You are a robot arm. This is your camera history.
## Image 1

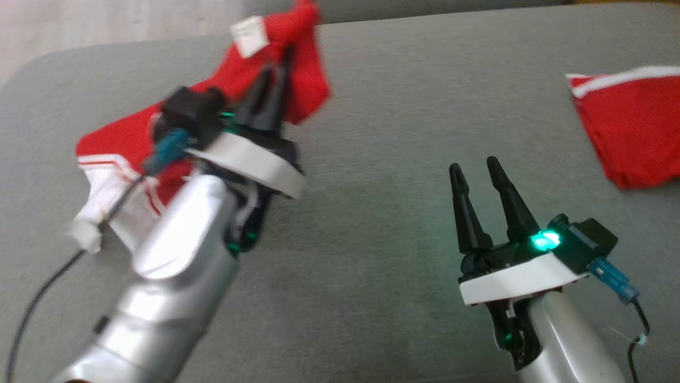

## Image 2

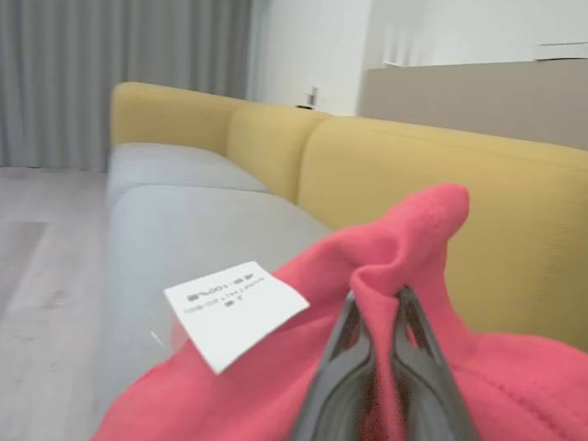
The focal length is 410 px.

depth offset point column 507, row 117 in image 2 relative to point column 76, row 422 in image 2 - 196 millimetres
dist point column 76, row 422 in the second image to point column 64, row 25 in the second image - 2954 millimetres
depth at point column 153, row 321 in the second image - 597 millimetres
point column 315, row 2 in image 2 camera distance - 2282 millimetres
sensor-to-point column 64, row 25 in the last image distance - 3081 millimetres
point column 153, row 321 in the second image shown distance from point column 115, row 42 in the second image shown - 3096 millimetres
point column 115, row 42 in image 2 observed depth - 3199 millimetres
